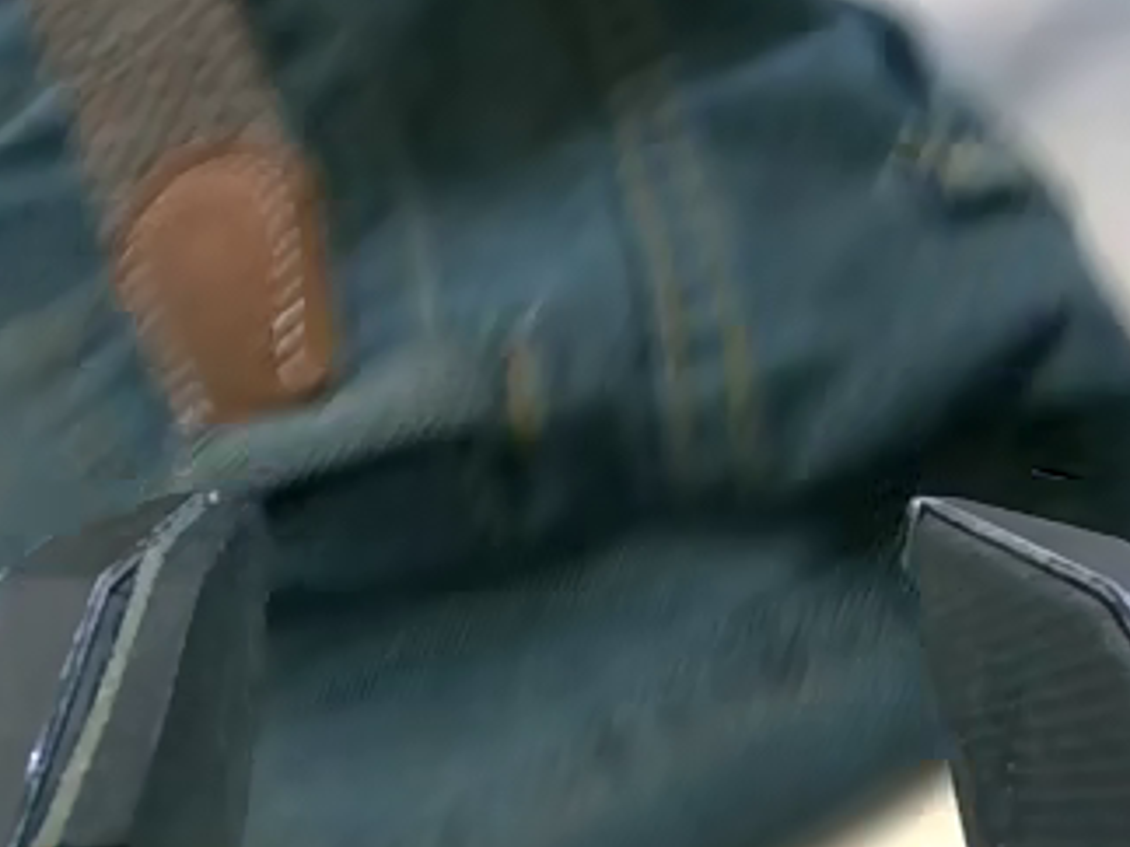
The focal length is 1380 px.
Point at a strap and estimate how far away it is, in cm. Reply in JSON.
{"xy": [204, 187], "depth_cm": 20.2}
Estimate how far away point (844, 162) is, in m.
0.196
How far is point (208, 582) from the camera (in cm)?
7.6
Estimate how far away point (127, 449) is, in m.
0.229
